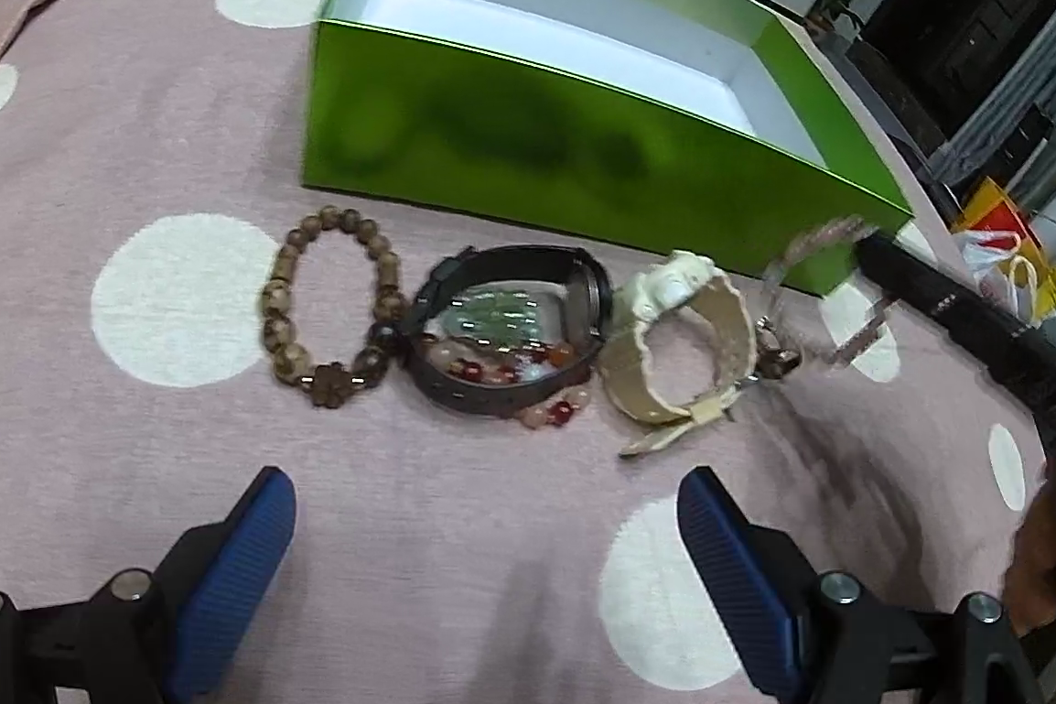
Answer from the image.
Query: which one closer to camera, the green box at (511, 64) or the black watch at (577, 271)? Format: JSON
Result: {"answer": "green box"}
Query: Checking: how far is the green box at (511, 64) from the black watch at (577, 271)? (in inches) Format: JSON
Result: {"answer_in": 2.9}
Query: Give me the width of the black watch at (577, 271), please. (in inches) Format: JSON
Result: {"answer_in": 2.5}
